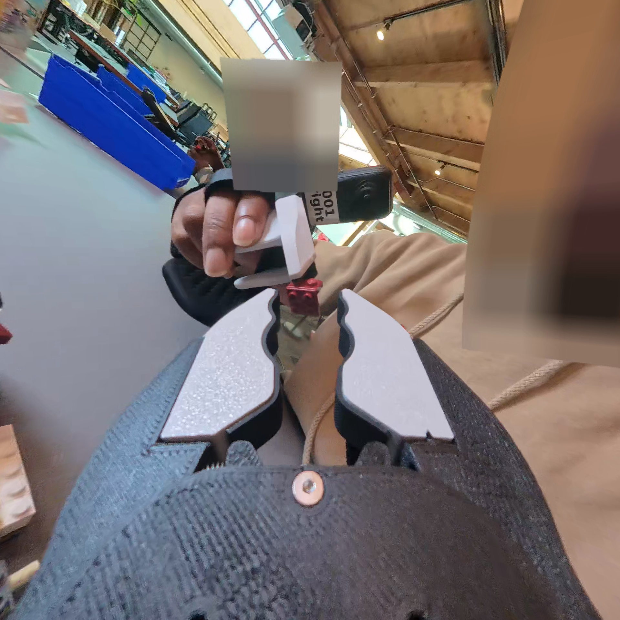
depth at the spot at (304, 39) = 358 centimeters
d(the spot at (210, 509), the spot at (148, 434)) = 3 centimeters
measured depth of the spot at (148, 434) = 6 centimeters
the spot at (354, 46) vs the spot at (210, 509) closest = the spot at (210, 509)
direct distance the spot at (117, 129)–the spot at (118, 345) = 64 centimeters
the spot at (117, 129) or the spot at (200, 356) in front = the spot at (200, 356)
